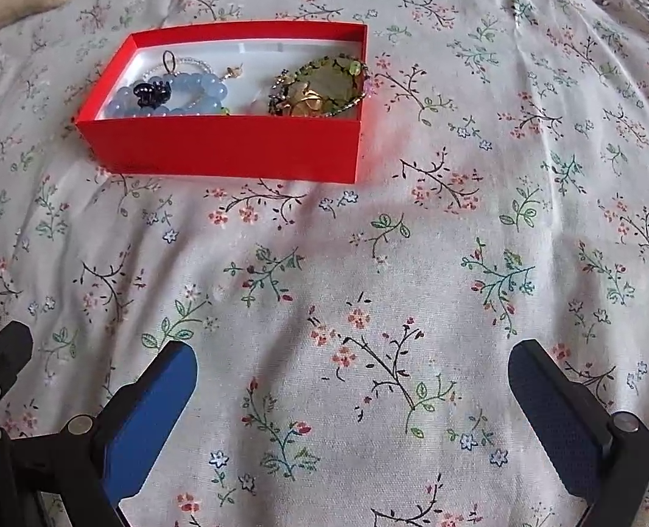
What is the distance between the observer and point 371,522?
14.4cm

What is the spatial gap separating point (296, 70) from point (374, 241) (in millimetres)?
125

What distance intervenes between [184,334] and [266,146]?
112 mm

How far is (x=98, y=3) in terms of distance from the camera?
12.08 inches

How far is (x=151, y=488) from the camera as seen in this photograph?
0.152 metres

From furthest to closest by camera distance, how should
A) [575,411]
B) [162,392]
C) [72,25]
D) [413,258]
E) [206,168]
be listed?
[72,25] > [206,168] > [413,258] > [162,392] > [575,411]

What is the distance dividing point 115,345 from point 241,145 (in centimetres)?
13.5

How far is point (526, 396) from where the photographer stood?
3.53 inches

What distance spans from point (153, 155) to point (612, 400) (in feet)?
1.021

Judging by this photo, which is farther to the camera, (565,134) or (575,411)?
(565,134)

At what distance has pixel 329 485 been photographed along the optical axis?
0.152 meters

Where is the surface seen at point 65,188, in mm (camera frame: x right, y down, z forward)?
(-192, -50, 224)

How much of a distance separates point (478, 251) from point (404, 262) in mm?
45

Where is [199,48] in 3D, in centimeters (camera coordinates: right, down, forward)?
(-9.3, -15.2, 22.8)

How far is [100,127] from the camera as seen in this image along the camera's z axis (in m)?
0.191

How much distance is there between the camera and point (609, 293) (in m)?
0.182

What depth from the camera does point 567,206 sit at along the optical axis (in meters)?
0.211

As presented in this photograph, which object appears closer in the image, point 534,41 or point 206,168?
point 206,168

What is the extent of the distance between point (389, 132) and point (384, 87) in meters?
0.046

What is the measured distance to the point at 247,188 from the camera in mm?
225

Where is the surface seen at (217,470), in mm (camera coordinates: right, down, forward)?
(-55, 104, 162)

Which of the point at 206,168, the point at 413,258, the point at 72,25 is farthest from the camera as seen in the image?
the point at 72,25

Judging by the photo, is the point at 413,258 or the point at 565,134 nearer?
the point at 413,258
